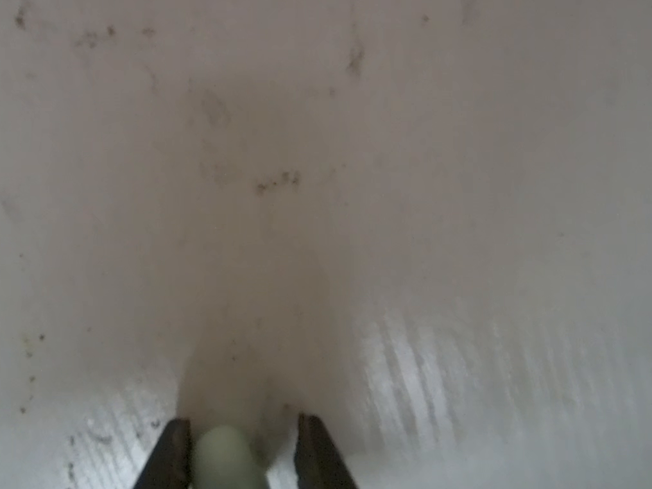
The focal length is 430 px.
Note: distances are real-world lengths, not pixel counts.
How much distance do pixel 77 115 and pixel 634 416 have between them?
13.2 cm

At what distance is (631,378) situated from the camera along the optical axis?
110 mm

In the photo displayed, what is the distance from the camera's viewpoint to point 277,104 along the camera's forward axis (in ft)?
0.278

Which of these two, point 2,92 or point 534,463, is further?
point 534,463

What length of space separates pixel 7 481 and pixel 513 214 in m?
0.125

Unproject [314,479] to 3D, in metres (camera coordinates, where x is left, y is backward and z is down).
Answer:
(0.003, -0.079, 0.037)

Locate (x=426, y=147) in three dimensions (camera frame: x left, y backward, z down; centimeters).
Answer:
(-1.9, -9.2, -1.9)

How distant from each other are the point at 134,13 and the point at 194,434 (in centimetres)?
8.6

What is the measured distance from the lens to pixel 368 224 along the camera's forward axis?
0.094 metres

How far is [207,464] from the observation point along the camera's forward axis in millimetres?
93

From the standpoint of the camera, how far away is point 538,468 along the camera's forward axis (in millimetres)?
112

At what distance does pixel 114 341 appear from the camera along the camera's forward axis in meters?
0.091

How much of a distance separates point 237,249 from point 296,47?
0.132 feet

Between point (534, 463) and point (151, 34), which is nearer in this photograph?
point (151, 34)

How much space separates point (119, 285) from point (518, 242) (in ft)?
0.276

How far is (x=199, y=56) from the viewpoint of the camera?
80 mm

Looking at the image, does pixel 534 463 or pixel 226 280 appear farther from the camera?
pixel 534 463

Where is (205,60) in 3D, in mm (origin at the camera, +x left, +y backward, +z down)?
(24, -80, -34)

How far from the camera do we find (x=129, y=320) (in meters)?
0.090

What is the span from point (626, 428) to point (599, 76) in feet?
0.233

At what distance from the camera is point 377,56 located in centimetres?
8.6
